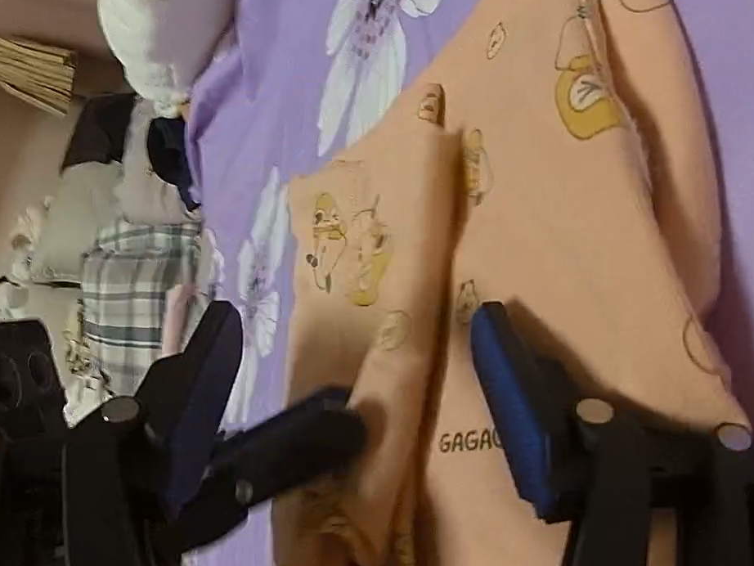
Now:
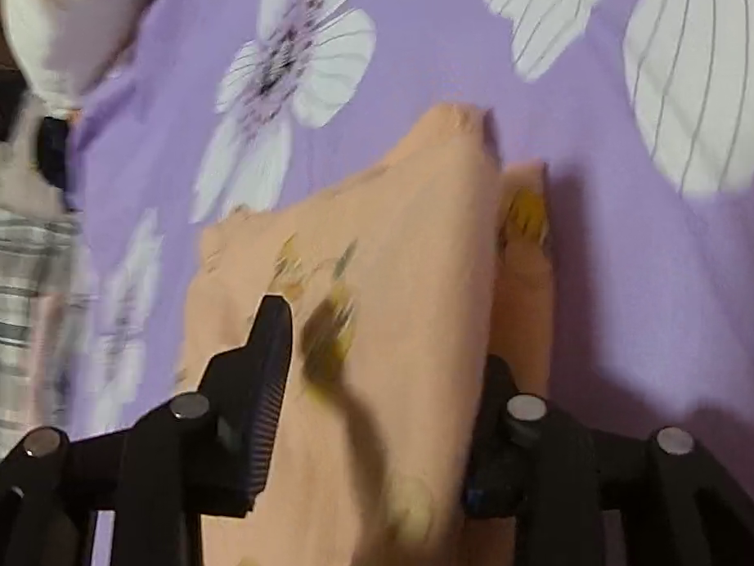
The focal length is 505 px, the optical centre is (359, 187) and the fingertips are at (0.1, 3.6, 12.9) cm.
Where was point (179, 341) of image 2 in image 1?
[307, 280]
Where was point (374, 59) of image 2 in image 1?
out of view
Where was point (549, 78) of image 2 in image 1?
out of view
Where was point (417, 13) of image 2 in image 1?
out of view
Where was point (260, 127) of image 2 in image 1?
[373, 43]
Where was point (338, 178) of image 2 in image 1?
[453, 34]
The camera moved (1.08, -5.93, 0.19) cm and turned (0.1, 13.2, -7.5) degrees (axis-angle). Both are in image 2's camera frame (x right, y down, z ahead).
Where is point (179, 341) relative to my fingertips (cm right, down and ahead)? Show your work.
Same point in image 1: (307, 280)
Lens distortion: too large to triangulate
Estimated depth ≈ 32.2 cm
Right of the camera ≈ -12.5 cm
Down from the camera ≈ 10.7 cm
From the fingertips = (right, down, depth) - fingertips = (-12.5, 10.7, 32.2) - (0.1, 3.6, 12.9) = (-12.6, 7.1, 19.3) cm
Between the fingers? no
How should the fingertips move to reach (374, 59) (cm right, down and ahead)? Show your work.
Same point in image 1: out of view, so can't triangulate
Estimated depth ≈ 23.4 cm
Right of the camera ≈ 0.7 cm
Down from the camera ≈ -6.1 cm
From the fingertips = (right, down, depth) - fingertips = (0.7, -6.1, 23.4) - (0.1, 3.6, 12.9) = (0.6, -9.7, 10.5) cm
Between the fingers? no
